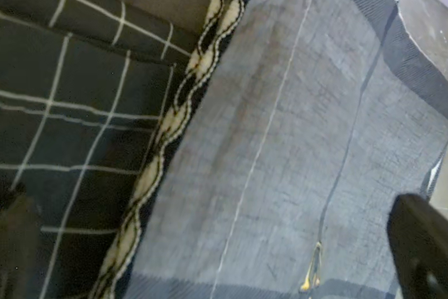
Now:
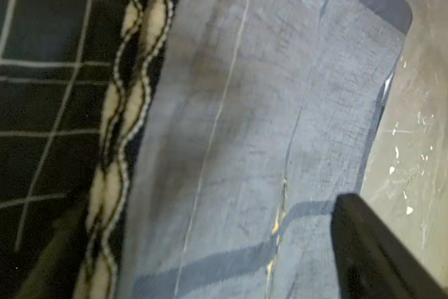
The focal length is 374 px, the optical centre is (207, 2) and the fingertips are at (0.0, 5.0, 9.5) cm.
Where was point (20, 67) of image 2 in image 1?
[124, 118]
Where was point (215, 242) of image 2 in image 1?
[245, 274]
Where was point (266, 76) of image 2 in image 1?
[302, 132]
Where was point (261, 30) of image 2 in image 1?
[300, 90]
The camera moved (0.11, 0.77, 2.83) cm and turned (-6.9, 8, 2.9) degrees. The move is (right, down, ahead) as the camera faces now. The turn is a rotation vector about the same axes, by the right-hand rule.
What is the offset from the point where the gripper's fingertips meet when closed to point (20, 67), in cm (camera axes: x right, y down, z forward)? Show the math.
Same point in image 1: (124, 118)
Lens distortion: small
Corrected for the turn = (124, 118) rotated by (6.9, -8, -2.9) degrees = (76, 79)
Disparity in x = 76 - 20 = 56 px
Pixels from centre = 76 - 207 = -131 px
Depth = (focal length · move right - pixels from centre · move ahead) / disparity = (374 · 0.11 - (-131) · 2.83) / 56 = (41.14 - (-370.73)) / 56 = 411.87 / 56 = 7.4 cm
Right of the camera = (x - centre x) · depth / focal length = (20 - 207) · 7.4 / 374 = -3.7 cm
Down from the camera = (y - centre y) · depth / focal length = (67 - 2) · 7.4 / 374 = 1.3 cm
Offset = (right, down, depth) - fingertips = (-3.7, 1.3, 7.4) - (0.0, 5.0, 9.5) = (-3.7, -3.7, -2.1) cm
Between the fingers? no
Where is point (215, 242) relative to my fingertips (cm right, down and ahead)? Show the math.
Same point in image 1: (245, 274)
Lens distortion: small, but non-square pixels can throw off triangulation
Estimated depth ≈ 11.8 cm
Right of the camera ≈ 0.2 cm
Down from the camera ≈ 7.1 cm
Offset = (right, down, depth) - fingertips = (0.2, 7.1, 11.8) - (0.0, 5.0, 9.5) = (0.2, 2.1, 2.3) cm
Between the fingers? no
